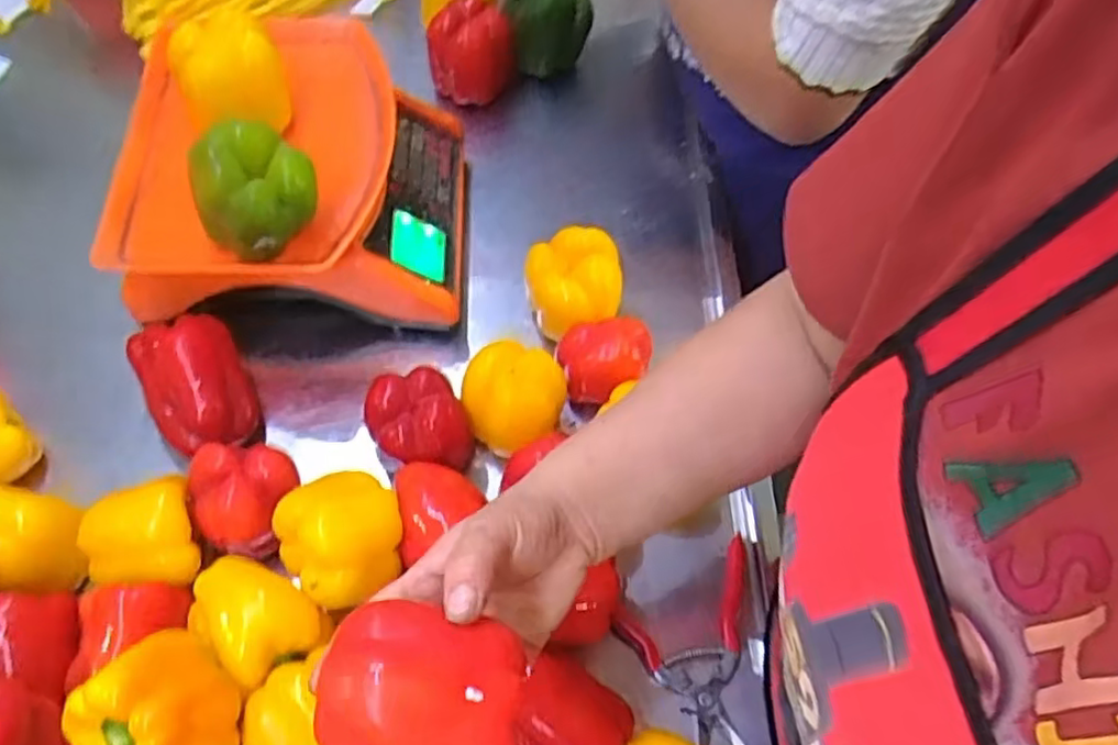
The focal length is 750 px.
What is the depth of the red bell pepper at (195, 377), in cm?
62.2
